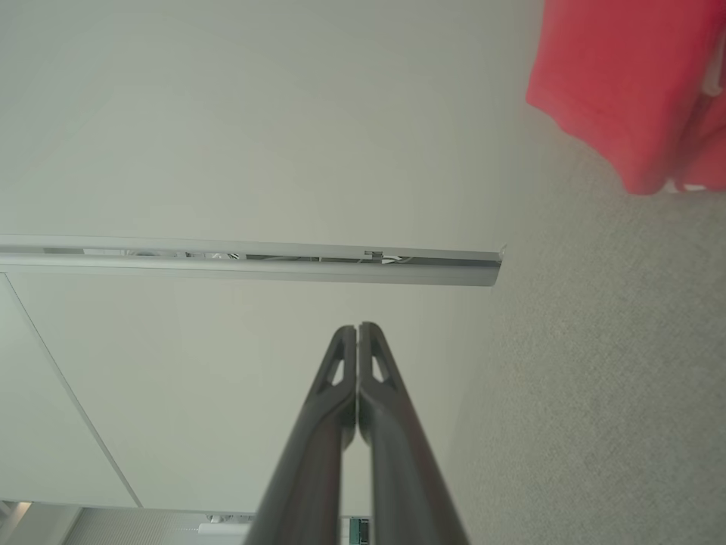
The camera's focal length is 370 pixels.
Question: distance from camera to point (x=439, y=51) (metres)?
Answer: 0.524 metres

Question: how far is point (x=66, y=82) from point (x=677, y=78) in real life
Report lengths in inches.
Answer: 28.2 inches

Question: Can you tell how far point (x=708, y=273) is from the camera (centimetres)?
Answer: 14.8 centimetres

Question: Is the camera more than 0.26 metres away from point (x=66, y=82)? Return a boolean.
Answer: true

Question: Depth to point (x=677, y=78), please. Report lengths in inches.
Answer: 4.9 inches

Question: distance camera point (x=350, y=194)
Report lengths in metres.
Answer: 0.644 metres

